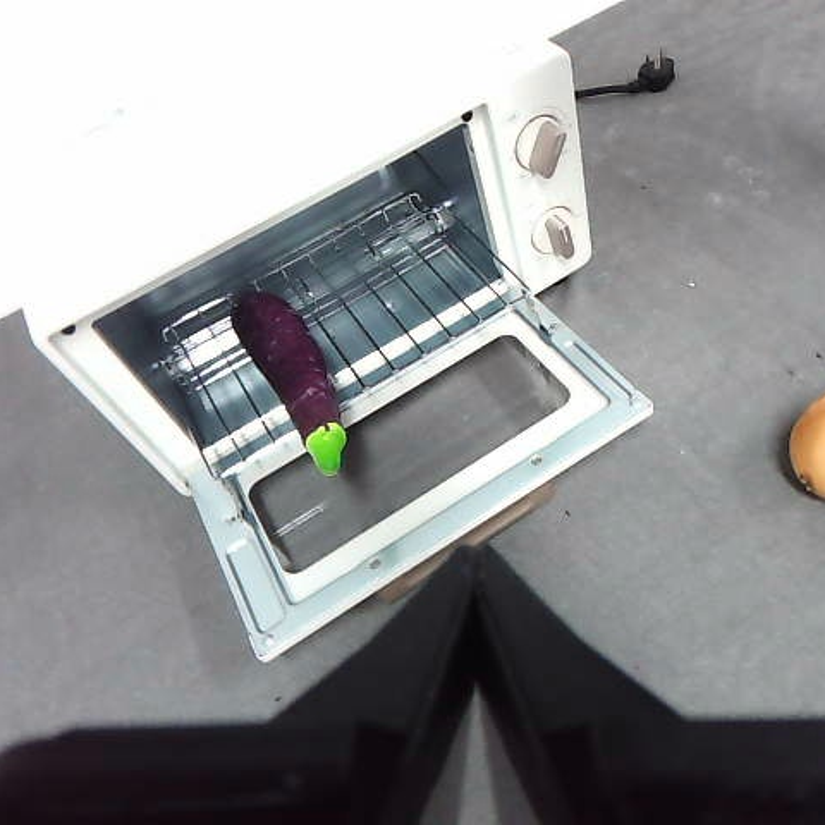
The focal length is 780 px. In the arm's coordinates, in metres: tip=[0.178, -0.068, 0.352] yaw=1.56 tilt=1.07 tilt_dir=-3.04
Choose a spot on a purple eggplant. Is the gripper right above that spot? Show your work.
Purple eggplant: at (275, 336)
Where the gripper would land: below the image
Error right in the image: about -0.182 m
Error up in the image: about 0.323 m
Image right, in the arm's axes = (cos(yaw), sin(yaw)) = (cos(1.56), sin(1.56)) = (0.011, 1.000)
Image up, in the arm's axes = (-sin(yaw), cos(yaw)) = (-1.000, 0.011)
Move = error right * image right + error up * image up = -0.182 * (0.011, 1.000) + 0.323 * (-1.000, 0.011) = (-0.325, -0.178) m
Goal = tip + move = (0.178, -0.068) + (-0.325, -0.178) = (-0.147, -0.246) m
Distance to move = sqrt((-0.325)^2 + (-0.178)^2) = 0.371 m
Lined up (within 0.02 m)? 0.371 >= 0.02, so no
